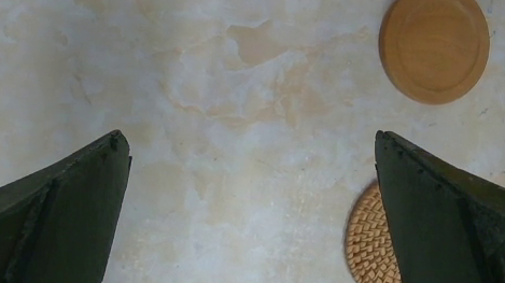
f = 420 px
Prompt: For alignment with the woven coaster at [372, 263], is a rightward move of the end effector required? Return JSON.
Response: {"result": true}

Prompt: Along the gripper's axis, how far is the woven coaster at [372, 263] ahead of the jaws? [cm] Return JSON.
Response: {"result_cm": 1.9}

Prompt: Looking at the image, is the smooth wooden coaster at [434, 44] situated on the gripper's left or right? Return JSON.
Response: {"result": "right"}

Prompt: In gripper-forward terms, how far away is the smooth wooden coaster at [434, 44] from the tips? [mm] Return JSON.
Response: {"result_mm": 142}

